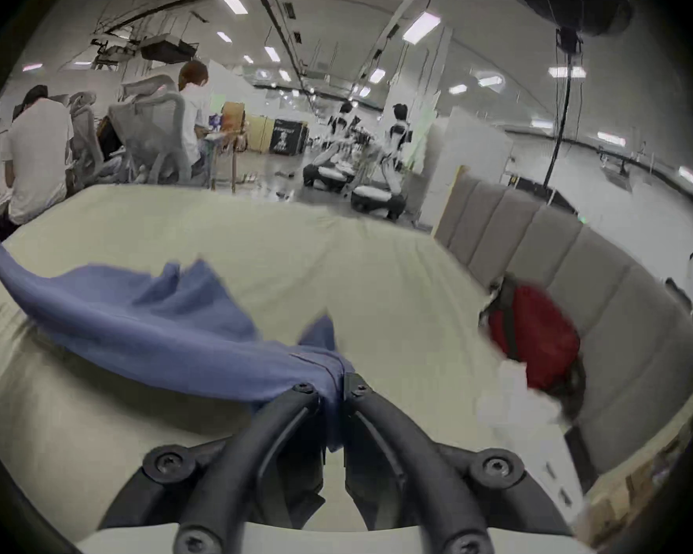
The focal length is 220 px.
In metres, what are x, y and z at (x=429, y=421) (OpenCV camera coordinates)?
(0.115, 0.197, 0.252)

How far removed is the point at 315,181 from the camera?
10.720ft

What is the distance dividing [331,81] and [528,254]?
782.7 cm

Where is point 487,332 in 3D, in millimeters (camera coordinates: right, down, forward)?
(333, 131, 452)

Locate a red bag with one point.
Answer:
(533, 335)

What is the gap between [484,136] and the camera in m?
2.142

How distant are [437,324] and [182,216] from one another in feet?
2.530

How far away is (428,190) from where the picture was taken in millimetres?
2631

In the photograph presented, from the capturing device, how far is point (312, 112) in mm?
5681

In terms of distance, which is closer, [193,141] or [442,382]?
[442,382]

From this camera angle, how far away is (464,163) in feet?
7.839

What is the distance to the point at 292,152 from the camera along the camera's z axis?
19.597ft

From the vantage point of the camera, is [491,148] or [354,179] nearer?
[491,148]

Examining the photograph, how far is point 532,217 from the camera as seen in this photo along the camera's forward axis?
1.545 ft

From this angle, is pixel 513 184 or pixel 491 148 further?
pixel 513 184

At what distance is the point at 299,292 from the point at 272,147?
23.150 ft

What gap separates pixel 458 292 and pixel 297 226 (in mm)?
528

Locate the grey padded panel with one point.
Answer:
[599, 269]

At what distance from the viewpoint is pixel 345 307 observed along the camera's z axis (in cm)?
41.7
